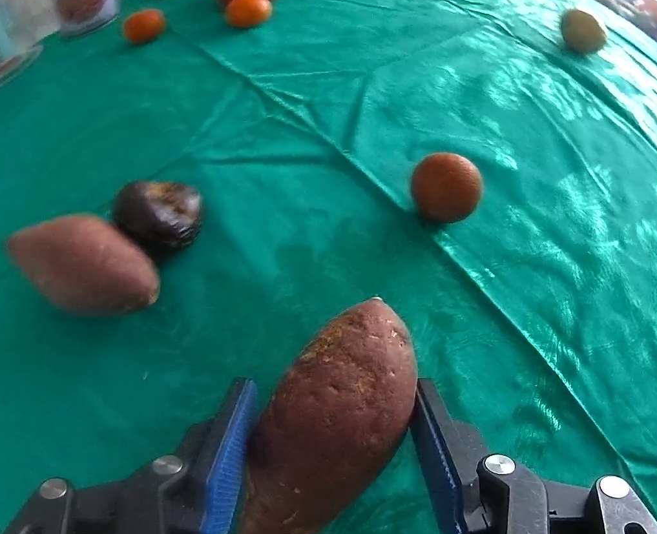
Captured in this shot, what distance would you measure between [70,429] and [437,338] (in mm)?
151

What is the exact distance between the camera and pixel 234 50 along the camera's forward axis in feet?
0.821

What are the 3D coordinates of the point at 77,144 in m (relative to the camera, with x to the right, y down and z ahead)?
(-0.153, -0.077, 0.202)

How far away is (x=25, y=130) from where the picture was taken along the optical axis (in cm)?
21.3

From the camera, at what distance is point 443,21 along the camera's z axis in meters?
0.289

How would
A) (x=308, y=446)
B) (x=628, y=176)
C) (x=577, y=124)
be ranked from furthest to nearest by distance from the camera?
(x=577, y=124) → (x=628, y=176) → (x=308, y=446)

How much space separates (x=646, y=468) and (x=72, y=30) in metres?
0.529

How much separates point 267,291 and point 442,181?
0.279 feet

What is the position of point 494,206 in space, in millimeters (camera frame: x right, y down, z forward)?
(82, -31, 185)

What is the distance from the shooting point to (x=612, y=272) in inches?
6.63

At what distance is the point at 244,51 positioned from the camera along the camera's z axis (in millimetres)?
249

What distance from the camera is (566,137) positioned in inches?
8.59

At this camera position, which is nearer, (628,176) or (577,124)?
(628,176)

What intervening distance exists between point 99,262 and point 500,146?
210 mm

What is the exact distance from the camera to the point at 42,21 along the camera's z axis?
266mm

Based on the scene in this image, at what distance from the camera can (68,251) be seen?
125 millimetres

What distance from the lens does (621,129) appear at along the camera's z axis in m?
0.235

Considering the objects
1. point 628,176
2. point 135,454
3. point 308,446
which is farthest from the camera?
point 628,176

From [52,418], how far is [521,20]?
479 mm

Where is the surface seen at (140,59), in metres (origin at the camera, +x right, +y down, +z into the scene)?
(-0.142, -0.159, 0.249)

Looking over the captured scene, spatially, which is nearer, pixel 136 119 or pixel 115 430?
pixel 115 430

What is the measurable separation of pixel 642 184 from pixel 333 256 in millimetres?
221

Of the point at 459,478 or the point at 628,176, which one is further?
the point at 628,176
